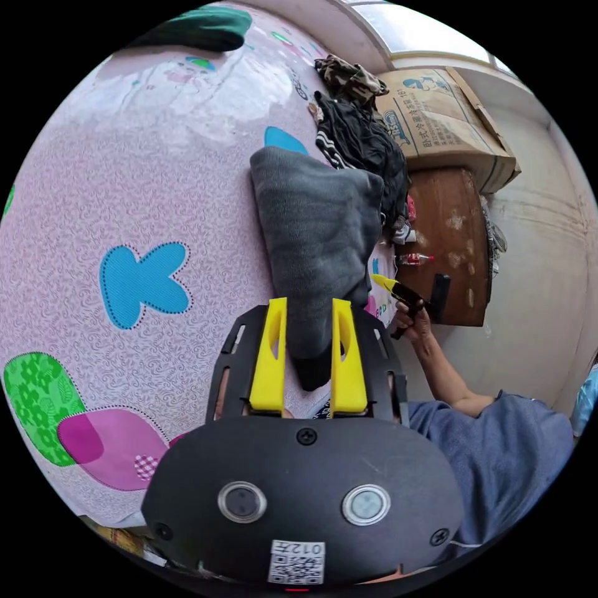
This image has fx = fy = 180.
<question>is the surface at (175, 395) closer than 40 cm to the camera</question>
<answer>yes</answer>
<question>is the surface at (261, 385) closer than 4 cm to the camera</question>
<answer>no</answer>
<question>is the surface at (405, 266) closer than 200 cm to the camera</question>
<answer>yes</answer>
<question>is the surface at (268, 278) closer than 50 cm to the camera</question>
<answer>yes</answer>
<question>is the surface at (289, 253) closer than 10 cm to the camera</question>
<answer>no</answer>
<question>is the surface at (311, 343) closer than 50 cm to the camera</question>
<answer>yes</answer>
